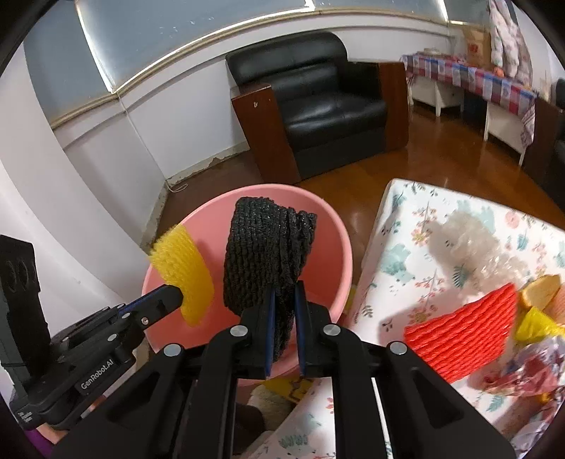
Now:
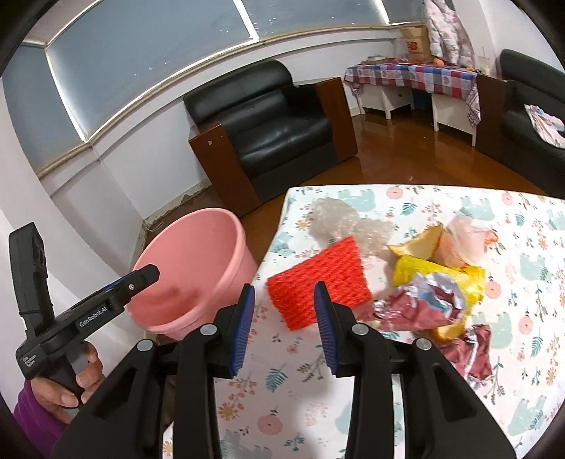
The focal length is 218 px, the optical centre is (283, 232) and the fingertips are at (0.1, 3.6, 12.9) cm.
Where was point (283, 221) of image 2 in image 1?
[394, 227]
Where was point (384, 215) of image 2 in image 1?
[504, 245]
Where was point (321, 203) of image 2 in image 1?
[460, 220]
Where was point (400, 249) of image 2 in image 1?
[524, 297]
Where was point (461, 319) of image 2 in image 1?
out of view
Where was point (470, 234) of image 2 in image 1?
out of view
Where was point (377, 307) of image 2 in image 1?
[519, 375]
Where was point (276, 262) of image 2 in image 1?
[393, 290]
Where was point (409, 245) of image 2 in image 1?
[527, 291]
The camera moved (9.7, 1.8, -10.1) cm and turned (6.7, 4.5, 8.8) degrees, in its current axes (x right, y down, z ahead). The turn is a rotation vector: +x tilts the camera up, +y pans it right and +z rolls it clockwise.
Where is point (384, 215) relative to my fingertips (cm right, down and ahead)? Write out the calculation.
Match in image 1: (504, 245)
Lens distortion: too large to triangulate
Depth ≈ 26.1 cm
Right of the camera ≈ 13.1 cm
Down from the camera ≈ -2.3 cm
From the fingertips = (right, down, depth) - fingertips = (13.1, -2.3, 26.1) - (0.1, 3.6, 12.9) = (13.0, -5.9, 13.2) cm
Between the fingers? no
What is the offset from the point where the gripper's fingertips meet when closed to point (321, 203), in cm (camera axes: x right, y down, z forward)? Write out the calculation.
Match in image 1: (460, 220)
Lens distortion: too large to triangulate
Depth ≈ 25.7 cm
Right of the camera = (x - centre x) · depth / focal length = (321 - 283) · 25.7 / 218 = 4.5 cm
Down from the camera = (y - centre y) · depth / focal length = (203 - 232) · 25.7 / 218 = -3.4 cm
From the fingertips = (right, down, depth) - fingertips = (4.5, -3.4, 25.7) - (0.1, 3.6, 12.9) = (4.4, -7.0, 12.8) cm
Between the fingers? no
